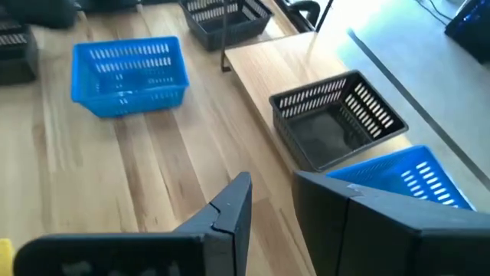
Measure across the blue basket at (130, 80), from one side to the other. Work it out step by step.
True size ≈ 11.7 cm
Opposite edges: (126, 40), (132, 112)
Size in pixels = √((132 - 126)² + (112 - 40)²) = 72 px
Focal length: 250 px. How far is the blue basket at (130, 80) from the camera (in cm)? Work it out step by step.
Depth = focal length · true size / size in pixels = 250 · 11.7 / 72 = 40.6 cm
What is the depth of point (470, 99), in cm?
188.5
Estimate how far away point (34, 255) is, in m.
0.033
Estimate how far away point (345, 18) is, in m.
2.178
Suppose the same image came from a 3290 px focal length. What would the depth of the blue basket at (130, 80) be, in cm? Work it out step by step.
Depth = focal length · true size / size in pixels = 3290 · 11.7 / 72 = 534.6 cm
